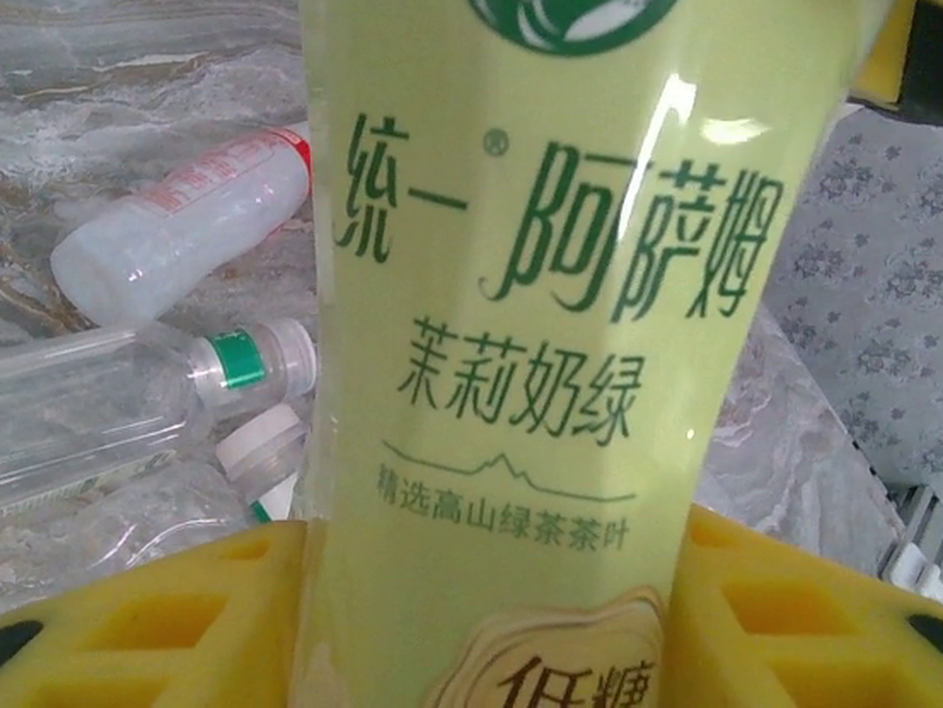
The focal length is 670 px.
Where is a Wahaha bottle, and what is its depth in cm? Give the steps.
Position in the image: (145, 251)
Endpoints: (164, 179), (222, 264)
Size in pixels = sqrt((222 - 164)**2 + (264 - 179)**2) = 103 px
True size ~ 4.7 cm
Depth = focal length * true size / size in pixels = 670 * 4.7 / 103 = 30.6 cm
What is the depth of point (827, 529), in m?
0.560
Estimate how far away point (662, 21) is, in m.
0.048
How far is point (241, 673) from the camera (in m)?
0.063
